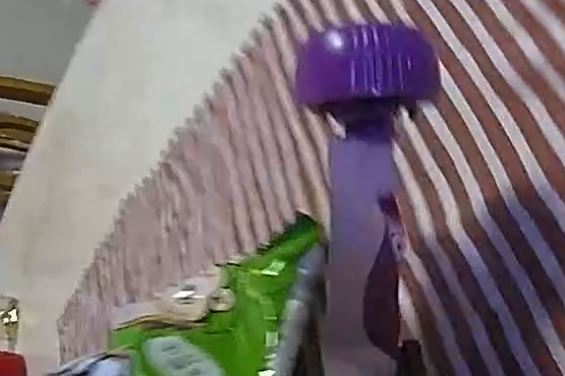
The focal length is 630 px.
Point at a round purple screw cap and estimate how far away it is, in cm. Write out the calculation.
Location: (354, 66)
Endpoints: (296, 77), (434, 56)
Span in pixels = sqrt((434 - 296)**2 + (77 - 56)**2) = 140 px
Physical span ~ 2.9 cm
Distance from the camera = focal length * physical span / span in pixels = 630 * 2.9 / 140 = 13.1 cm
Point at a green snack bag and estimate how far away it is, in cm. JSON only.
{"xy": [195, 360], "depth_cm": 19.0}
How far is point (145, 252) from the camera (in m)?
0.35
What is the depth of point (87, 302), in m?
0.42
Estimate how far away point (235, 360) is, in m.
0.20
